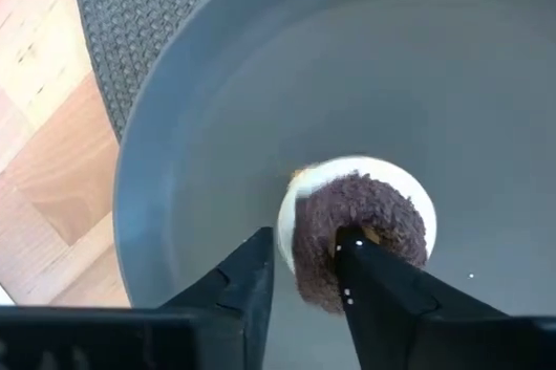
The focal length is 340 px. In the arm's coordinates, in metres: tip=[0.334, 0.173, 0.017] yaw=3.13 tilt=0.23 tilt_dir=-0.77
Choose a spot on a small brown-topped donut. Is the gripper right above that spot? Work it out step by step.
Small brown-topped donut: pixel (370, 200)
Where the gripper would land: (295, 244)
Gap right in the picture: about 0.022 m
Gap up in the picture: about 0.018 m
Picture right, in the arm's axes = (cos(yaw), sin(yaw)) = (cos(3.13), sin(3.13)) = (-1.000, 0.012)
Picture up, in the arm's axes = (-sin(yaw), cos(yaw)) = (-0.012, -1.000)
Move = gap right * picture right + gap up * picture up = 0.022 * (-1.000, 0.012) + 0.018 * (-0.012, -1.000) = (-0.022, -0.018) m
Goal = tip + move = (0.334, 0.173) + (-0.022, -0.018) = (0.312, 0.155) m
Distance to move = sqrt((-0.022)^2 + (-0.018)^2) = 0.028 m
Lined up (within 0.02 m)? 0.028 >= 0.02, so no
